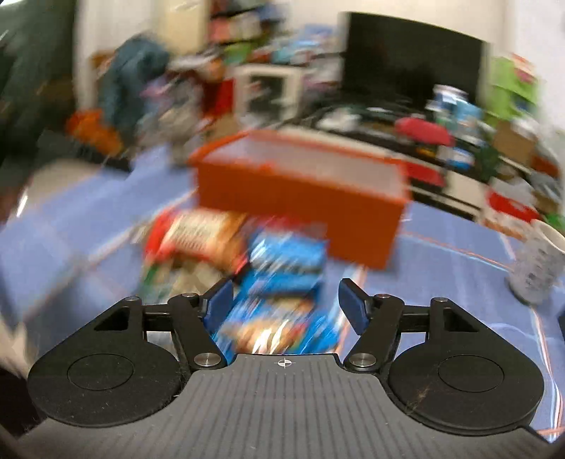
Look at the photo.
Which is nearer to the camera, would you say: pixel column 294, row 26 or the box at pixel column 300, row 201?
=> the box at pixel column 300, row 201
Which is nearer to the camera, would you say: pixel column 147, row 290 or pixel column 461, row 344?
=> pixel column 461, row 344
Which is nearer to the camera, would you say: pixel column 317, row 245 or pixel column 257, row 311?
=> pixel column 257, row 311
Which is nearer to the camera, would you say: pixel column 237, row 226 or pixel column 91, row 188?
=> pixel column 237, row 226
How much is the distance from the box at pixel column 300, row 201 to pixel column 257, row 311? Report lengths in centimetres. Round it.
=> approx. 14 centimeters
